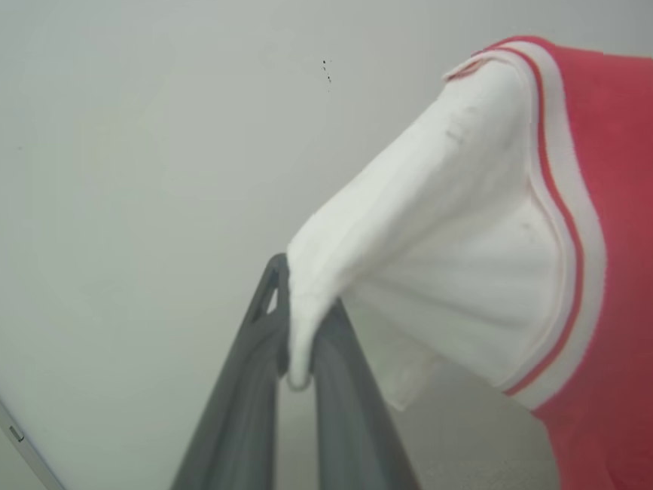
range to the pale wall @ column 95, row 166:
57.0 cm
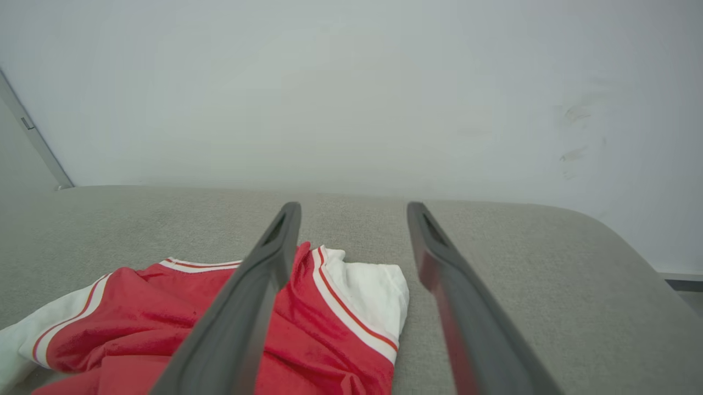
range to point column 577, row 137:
50.4 cm
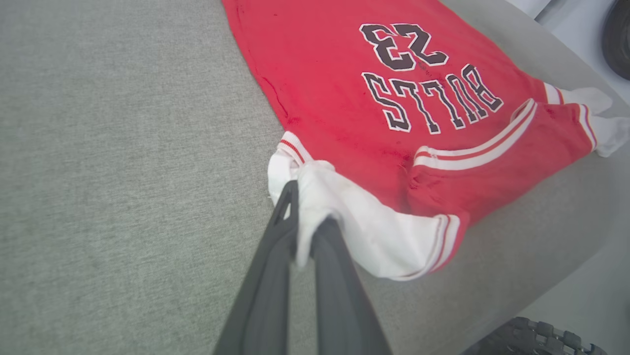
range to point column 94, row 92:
17.2 cm
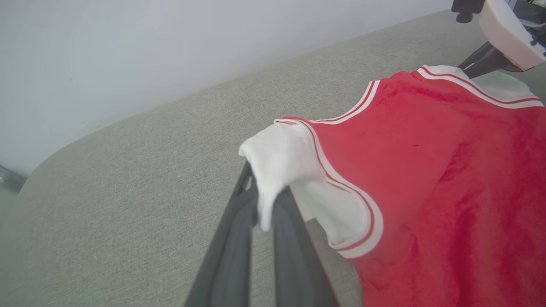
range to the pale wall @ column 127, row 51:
45.3 cm
